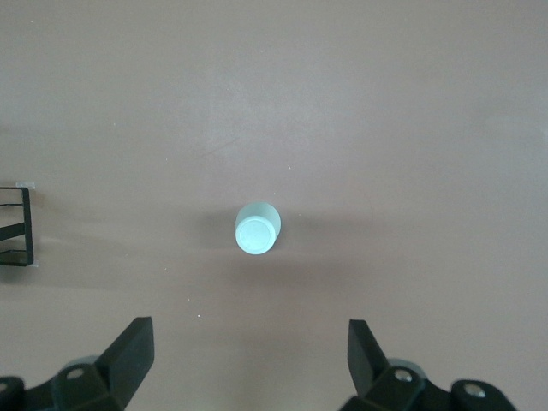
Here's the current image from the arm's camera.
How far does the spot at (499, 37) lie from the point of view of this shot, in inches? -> roughly 20.0 in
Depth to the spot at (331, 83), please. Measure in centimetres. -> roughly 51.7 cm
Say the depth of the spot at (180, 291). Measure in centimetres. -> roughly 56.6 cm
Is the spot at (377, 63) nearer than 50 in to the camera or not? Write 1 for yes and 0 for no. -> 1
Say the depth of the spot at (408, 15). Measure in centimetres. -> roughly 50.2 cm
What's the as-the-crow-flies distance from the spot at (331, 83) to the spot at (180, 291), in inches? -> roughly 16.7 in
